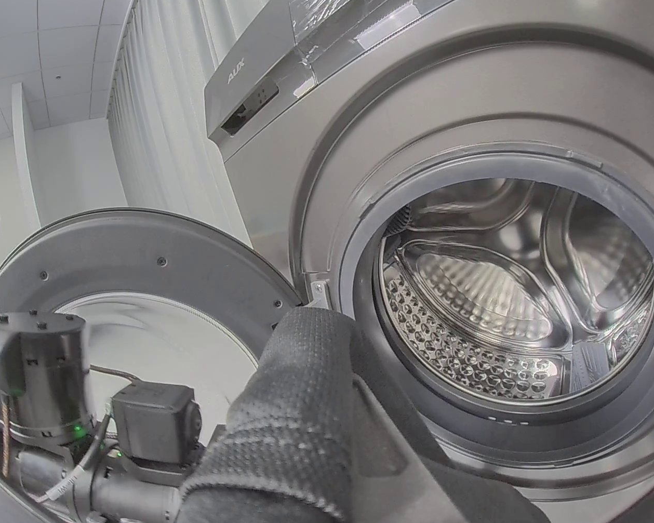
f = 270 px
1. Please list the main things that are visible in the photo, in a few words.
Washing machine, open door, gripper, curtain, ceiling
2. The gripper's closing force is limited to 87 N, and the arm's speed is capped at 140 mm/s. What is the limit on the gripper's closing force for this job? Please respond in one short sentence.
The gripper's closing force is limited to 87 N.
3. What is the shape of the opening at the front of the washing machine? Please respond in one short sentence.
The opening is round.
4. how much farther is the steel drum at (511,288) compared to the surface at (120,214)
~20.5 centimetres.
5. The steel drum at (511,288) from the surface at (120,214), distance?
~59.2 centimetres.
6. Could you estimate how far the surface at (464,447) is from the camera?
~26.3 centimetres.
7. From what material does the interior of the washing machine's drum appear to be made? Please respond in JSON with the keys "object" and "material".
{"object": "washing machine drum interior", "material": "metal"}
